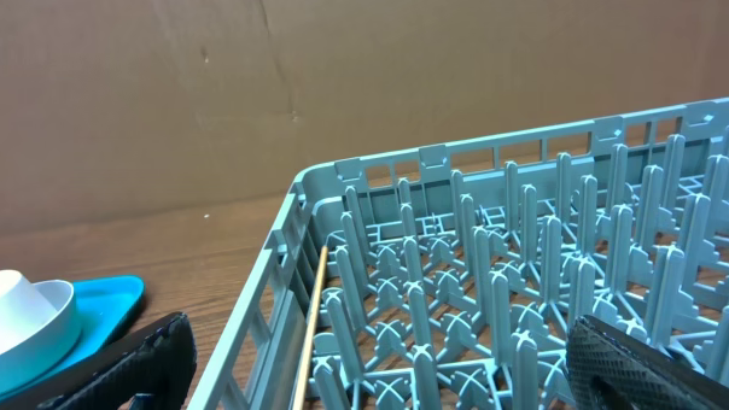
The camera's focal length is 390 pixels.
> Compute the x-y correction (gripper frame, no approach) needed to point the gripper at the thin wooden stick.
Left: 56 mm, down: 168 mm.
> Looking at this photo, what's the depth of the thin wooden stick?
285 mm.
